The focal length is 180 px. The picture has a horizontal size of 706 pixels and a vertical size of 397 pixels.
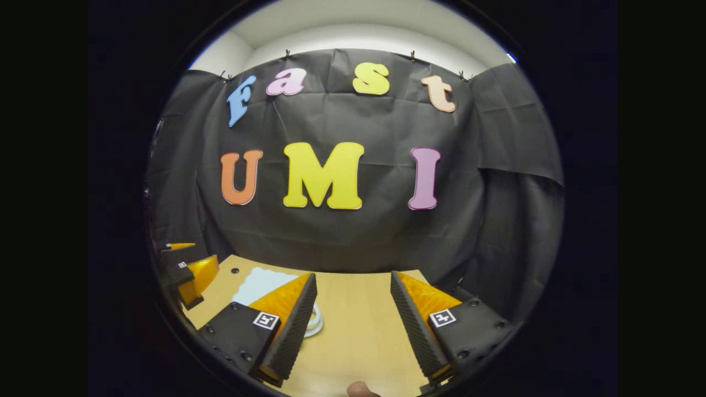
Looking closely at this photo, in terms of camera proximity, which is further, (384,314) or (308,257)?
(308,257)

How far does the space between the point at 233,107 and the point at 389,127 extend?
970mm

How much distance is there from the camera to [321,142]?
2.444 feet

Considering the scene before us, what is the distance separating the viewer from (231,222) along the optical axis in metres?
0.824

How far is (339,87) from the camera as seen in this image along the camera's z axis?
71.7 centimetres

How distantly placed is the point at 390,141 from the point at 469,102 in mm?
679

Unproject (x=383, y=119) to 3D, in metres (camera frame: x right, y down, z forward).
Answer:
(0.138, -0.447, 0.748)

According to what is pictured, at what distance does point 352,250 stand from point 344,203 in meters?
0.258

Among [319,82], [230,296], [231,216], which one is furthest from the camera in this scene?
[231,216]

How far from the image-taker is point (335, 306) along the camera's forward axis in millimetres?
555

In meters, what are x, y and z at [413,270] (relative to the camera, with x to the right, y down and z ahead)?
(0.313, 0.413, 0.821)

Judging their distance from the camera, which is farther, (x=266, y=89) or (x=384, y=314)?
(x=266, y=89)

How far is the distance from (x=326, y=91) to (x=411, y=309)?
3.214 ft

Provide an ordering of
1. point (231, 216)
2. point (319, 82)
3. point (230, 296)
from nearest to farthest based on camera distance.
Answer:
point (230, 296)
point (319, 82)
point (231, 216)

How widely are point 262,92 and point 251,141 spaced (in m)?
0.377

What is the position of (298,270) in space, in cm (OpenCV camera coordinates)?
(-28.9, 40.6, 81.1)

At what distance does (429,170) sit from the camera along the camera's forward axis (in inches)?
29.13

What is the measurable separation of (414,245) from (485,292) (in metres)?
0.591

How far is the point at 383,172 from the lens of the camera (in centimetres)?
75.4

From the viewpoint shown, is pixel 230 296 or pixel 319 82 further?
pixel 319 82

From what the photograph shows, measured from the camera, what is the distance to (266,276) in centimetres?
68.2

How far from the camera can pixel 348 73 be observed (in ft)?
2.303

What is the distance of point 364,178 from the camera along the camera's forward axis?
2.490 ft
